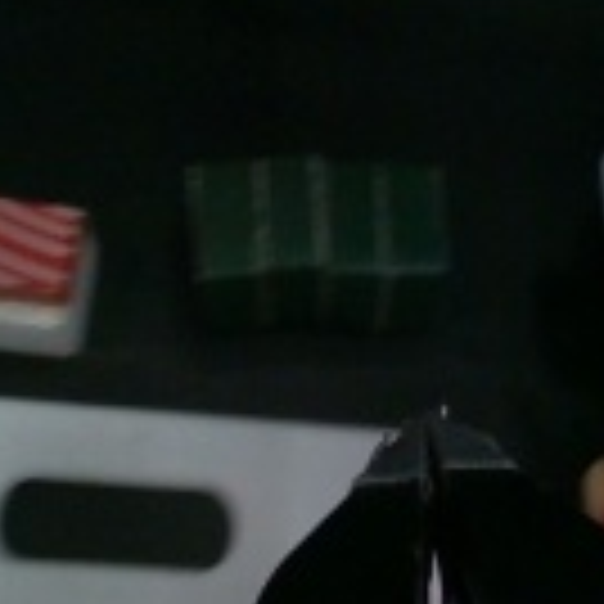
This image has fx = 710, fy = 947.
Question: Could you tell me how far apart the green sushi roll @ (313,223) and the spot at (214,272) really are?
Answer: The distance of the green sushi roll @ (313,223) from the spot at (214,272) is about 40 mm.

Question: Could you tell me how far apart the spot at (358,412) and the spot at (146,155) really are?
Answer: The distance of the spot at (358,412) from the spot at (146,155) is about 133 mm.

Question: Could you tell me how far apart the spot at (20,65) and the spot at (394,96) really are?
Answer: The distance of the spot at (20,65) from the spot at (394,96) is about 176 mm.

